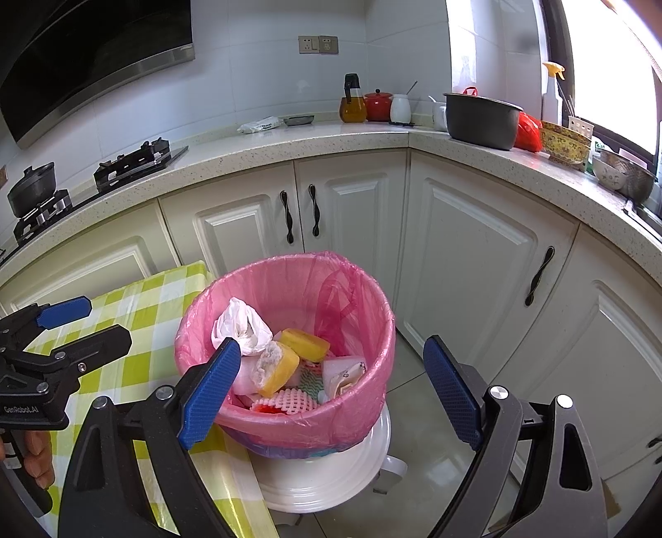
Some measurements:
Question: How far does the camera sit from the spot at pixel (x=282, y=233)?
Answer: 58 cm

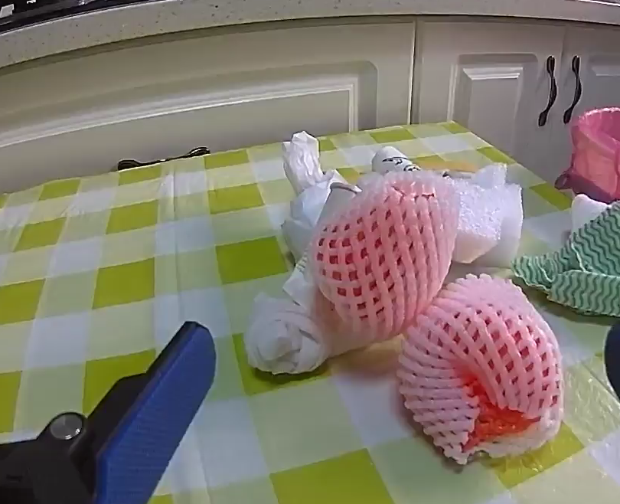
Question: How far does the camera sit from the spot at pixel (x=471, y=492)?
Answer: 22 cm

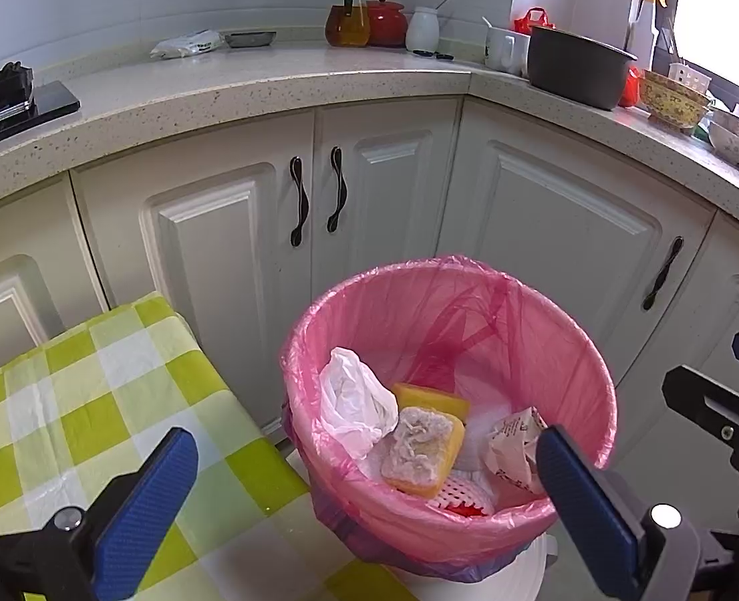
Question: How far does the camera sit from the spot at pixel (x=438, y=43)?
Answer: 82 cm

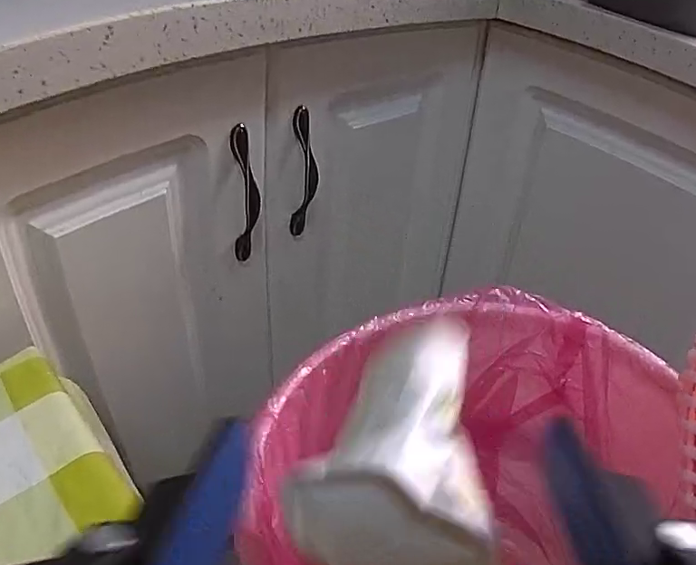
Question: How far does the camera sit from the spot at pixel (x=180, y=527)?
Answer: 9 cm

